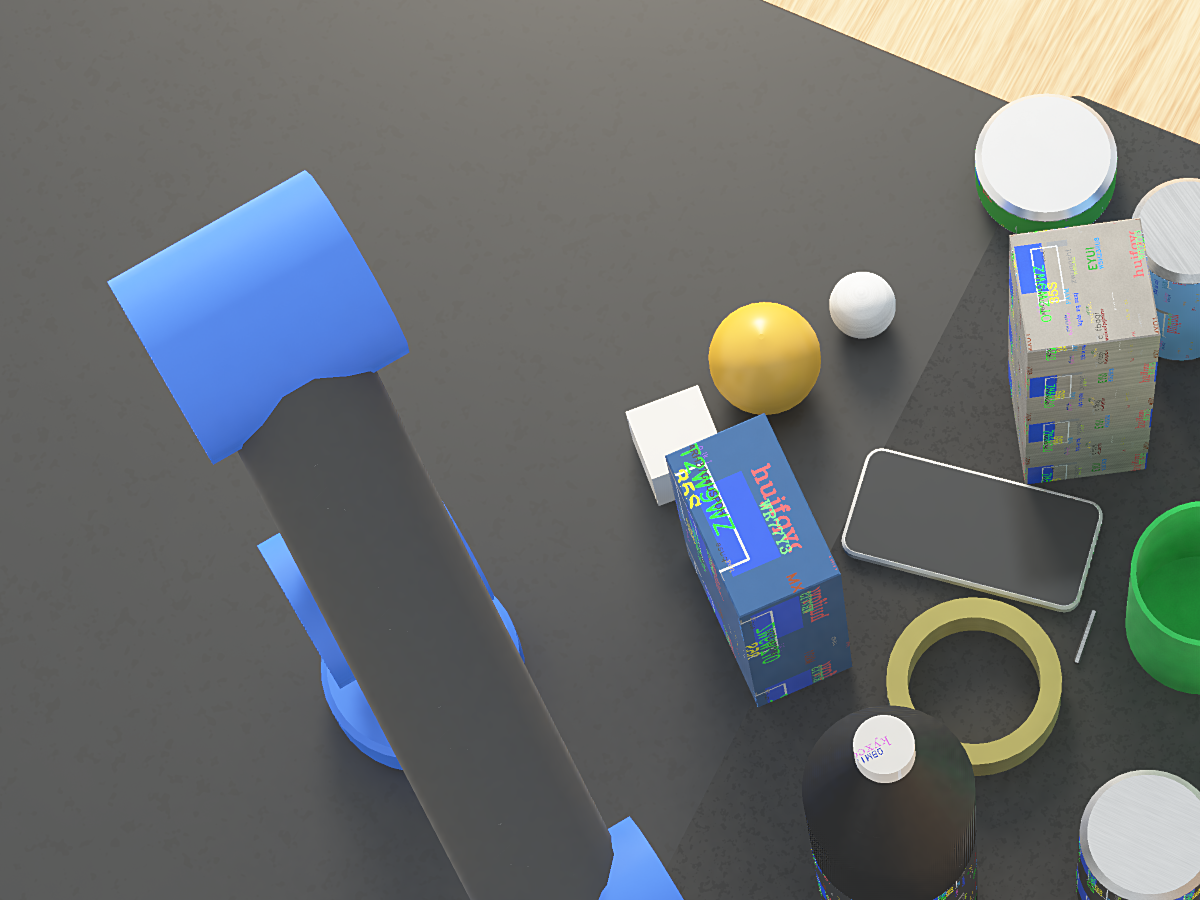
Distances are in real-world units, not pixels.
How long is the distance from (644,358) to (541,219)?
115mm

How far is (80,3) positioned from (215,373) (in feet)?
2.882

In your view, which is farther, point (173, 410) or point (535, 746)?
point (173, 410)

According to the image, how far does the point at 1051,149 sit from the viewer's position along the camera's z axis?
216.2 centimetres

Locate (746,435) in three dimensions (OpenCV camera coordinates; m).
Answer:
(0.080, -0.008, 1.975)

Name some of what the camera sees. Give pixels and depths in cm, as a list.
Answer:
- ball [862,305]: 213.5 cm
- box [761,559]: 194.8 cm

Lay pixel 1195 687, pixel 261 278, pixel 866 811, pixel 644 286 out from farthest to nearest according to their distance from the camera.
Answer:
pixel 644 286, pixel 1195 687, pixel 866 811, pixel 261 278

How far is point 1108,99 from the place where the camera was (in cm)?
291.9

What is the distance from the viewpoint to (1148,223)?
6.703 feet

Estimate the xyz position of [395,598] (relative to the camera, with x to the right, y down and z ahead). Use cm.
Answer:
(-8.7, 6.3, 153.2)

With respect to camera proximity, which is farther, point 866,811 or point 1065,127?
point 1065,127

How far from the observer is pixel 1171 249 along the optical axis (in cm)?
203.6

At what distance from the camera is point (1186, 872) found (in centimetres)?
191.9

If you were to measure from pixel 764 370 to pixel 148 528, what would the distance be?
0.387 metres

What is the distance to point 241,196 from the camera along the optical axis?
2247 millimetres

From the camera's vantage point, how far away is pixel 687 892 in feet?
6.745

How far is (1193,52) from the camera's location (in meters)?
2.927

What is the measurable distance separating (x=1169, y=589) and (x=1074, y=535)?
0.207 ft
